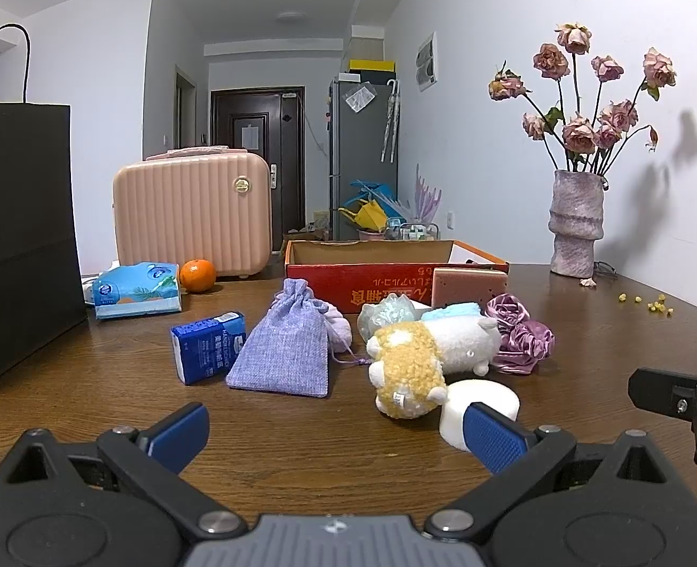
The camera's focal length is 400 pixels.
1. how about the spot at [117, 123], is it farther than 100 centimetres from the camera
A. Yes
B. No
A
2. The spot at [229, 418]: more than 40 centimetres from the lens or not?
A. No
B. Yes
A
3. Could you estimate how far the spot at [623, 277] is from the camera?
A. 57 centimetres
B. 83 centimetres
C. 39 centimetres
B
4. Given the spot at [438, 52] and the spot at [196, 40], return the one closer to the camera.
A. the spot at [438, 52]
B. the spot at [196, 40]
A
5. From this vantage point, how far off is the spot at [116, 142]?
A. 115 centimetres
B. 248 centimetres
B
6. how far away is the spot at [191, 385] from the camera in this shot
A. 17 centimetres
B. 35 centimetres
B
